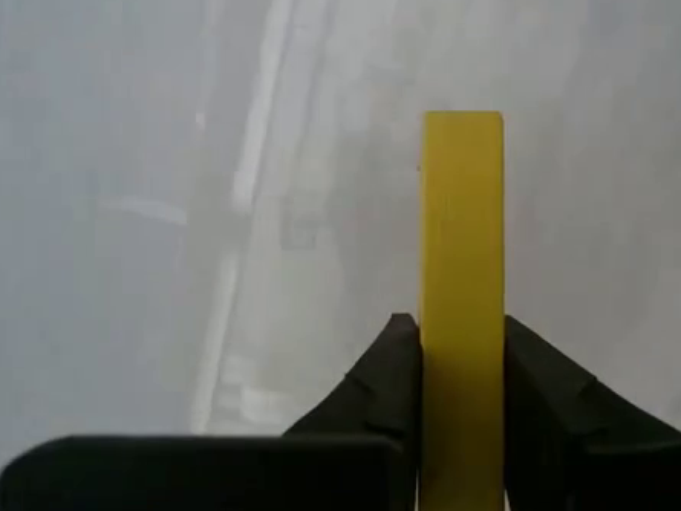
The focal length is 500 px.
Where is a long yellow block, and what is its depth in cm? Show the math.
Pixel: (461, 302)
Edges: (420, 318), (502, 318)
Size in the image = 502 - 420 = 82 px
Actual size ≈ 1.5 cm
Distance from the camera = focal length × actual size / size in the image = 500 × 1.5 / 82 = 9.1 cm
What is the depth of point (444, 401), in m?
0.085
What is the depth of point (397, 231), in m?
0.256
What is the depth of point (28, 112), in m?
0.234
